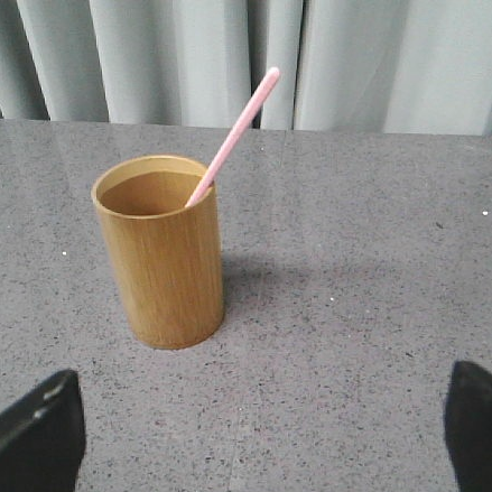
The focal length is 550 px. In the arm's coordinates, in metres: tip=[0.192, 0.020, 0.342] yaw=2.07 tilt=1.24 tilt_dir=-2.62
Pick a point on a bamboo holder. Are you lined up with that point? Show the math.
Bamboo holder: pixel (164, 251)
Going straight down, the gripper lands: below the image
Error right in the image ≈ -0.078 m
Error up in the image ≈ 0.211 m
Image right, in the arm's axes = (cos(yaw), sin(yaw)) = (cos(2.07), sin(2.07)) = (-0.479, 0.878)
Image up, in the arm's axes = (-sin(yaw), cos(yaw)) = (-0.878, -0.479)
Move = error right × image right + error up × image up = -0.078 × (-0.479, 0.878) + 0.211 × (-0.878, -0.479) = (-0.148, -0.170) m
Goal = tip + move = (0.192, 0.020) + (-0.148, -0.170) = (0.044, -0.150) m
Length of the move = √((-0.148)² + (-0.170)²) = 0.225 m
Lined up (within 0.02 m)? 0.225 ≥ 0.02, so no
